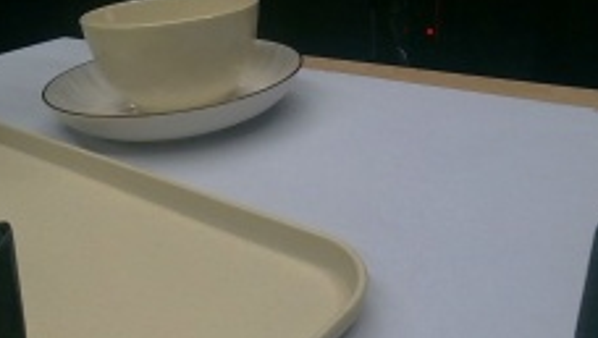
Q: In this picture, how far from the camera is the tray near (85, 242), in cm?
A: 24.9 cm
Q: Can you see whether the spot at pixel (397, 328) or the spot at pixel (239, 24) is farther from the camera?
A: the spot at pixel (239, 24)
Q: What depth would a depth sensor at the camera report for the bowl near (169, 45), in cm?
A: 33.9 cm
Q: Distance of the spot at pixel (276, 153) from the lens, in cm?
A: 33.1 cm
